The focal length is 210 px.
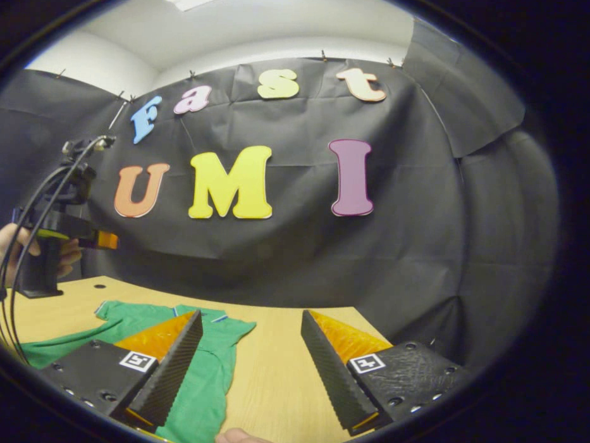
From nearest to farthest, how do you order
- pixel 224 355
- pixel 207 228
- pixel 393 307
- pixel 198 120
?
1. pixel 224 355
2. pixel 393 307
3. pixel 207 228
4. pixel 198 120

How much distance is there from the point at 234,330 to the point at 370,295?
466 mm

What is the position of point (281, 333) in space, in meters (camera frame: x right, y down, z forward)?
(-0.022, 0.330, 0.453)

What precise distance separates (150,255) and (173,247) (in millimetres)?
139

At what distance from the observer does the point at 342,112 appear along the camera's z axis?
71.4 centimetres

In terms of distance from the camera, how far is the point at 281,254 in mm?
678

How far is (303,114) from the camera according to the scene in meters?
0.733

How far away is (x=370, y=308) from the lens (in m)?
0.623

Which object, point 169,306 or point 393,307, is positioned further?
point 393,307

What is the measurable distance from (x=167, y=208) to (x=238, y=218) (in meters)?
0.326

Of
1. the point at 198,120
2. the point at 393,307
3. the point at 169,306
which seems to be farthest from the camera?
the point at 198,120

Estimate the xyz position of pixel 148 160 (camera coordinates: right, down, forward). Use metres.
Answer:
(-0.696, -0.354, 0.759)

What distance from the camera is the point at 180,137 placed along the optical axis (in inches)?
30.42

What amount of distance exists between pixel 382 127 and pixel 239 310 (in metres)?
0.922

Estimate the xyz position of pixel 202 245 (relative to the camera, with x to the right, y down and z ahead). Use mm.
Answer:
(-342, 101, 688)

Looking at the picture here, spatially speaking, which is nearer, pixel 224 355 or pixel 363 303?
pixel 224 355

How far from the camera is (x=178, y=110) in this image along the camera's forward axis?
0.800 m

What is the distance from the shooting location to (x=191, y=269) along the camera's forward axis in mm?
683

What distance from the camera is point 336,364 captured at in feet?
0.249

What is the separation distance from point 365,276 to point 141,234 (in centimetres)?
92.2

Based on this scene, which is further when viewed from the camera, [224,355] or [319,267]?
[319,267]

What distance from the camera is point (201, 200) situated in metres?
0.713

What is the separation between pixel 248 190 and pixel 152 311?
565 millimetres
